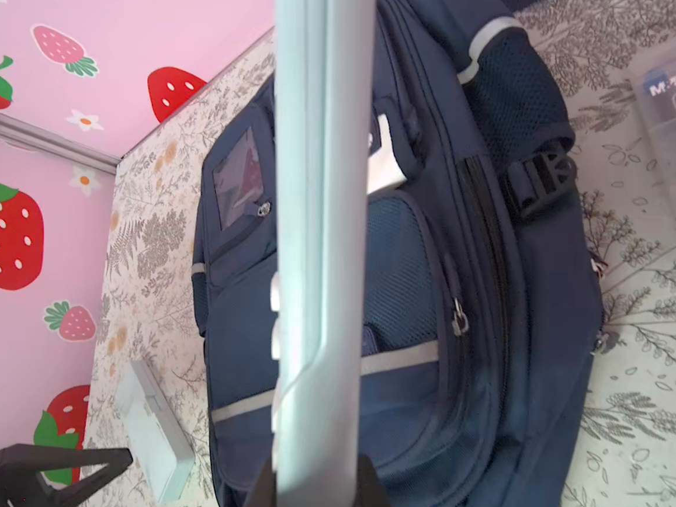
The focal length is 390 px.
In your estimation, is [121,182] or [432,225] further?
[121,182]

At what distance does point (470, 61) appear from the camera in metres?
0.277

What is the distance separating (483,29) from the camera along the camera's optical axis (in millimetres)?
258

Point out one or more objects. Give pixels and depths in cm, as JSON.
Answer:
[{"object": "small pale blue box", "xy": [159, 437], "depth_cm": 46.9}]

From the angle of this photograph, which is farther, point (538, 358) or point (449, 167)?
point (449, 167)

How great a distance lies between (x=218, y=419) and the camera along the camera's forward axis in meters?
0.329

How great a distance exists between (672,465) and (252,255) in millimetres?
306

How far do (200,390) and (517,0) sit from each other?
0.488 metres

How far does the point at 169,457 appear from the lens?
0.446 meters

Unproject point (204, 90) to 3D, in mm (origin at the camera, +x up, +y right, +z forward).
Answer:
(258, -227, 656)

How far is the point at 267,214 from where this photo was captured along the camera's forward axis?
1.173ft

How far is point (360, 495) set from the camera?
0.072 m

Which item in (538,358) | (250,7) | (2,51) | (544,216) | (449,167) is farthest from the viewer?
(2,51)

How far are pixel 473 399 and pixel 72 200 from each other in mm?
867

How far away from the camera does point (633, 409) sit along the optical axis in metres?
0.223

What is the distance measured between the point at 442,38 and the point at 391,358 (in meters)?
0.220

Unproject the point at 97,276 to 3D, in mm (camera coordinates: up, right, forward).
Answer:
(-45, -503, 794)

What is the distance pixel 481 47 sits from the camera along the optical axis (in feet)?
0.846
